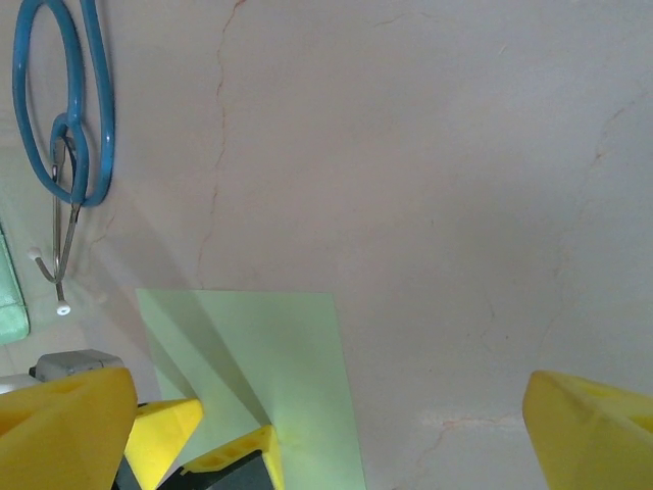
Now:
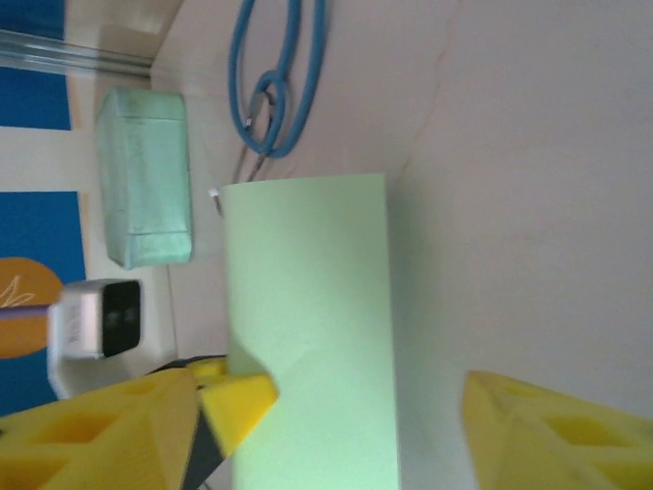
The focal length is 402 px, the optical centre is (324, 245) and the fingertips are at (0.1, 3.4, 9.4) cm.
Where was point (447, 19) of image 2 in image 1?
[217, 50]
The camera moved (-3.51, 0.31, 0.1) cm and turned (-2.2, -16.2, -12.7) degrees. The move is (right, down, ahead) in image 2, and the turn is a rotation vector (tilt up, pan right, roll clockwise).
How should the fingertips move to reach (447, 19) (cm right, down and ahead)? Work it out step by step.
Match in image 1: (217, 50)
Lens distortion: small
With the camera's turn undone = (217, 50) rotated by (2.2, 16.2, 12.7) degrees = (378, 28)
Shift in x = 378 - 447 = -69 px
Pixels from centre = 378 - 324 = 54 px
Depth = (focal length · move right - pixels from centre · move ahead) / shift = (402 · (-3.51) - 54 · 0.1) / (-69) = (-1411.02 - 5.4) / (-69) = -1416.42 / (-69) = 20.5 cm
Right of the camera ≈ 6.4 cm
Down from the camera ≈ -11.6 cm
Offset = (right, down, depth) - fingertips = (6.4, -11.6, 20.5) - (0.1, 3.4, 9.4) = (6.3, -15.0, 11.1) cm
Is that point where the fingertips would close? no
